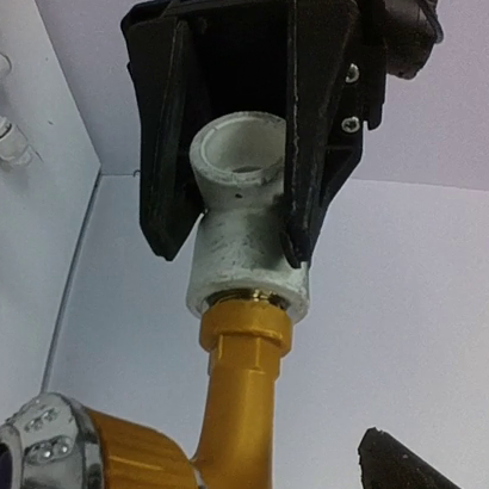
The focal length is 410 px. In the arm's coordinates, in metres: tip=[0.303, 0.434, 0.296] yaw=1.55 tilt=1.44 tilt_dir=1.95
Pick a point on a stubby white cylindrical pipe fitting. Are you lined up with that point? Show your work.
Stubby white cylindrical pipe fitting: at (237, 149)
Going straight down, the gripper lands: left of the image
Error right in the image ≈ 0.034 m
Error up in the image ≈ 0.082 m
Image right, in the arm's axes = (cos(yaw), sin(yaw)) = (cos(1.55), sin(1.55)) = (0.021, 1.000)
Image up, in the arm's axes = (-sin(yaw), cos(yaw)) = (-1.000, 0.021)
Move = error right · image right + error up · image up = 0.034 · (0.021, 1.000) + 0.082 · (-1.000, 0.021) = (-0.081, 0.036) m
Goal = tip + move = (0.303, 0.434) + (-0.081, 0.036) = (0.222, 0.470) m
Distance to move = √((-0.081)² + 0.036²) = 0.089 m
Lined up (within 0.02 m)? 0.089 ≥ 0.02, so no
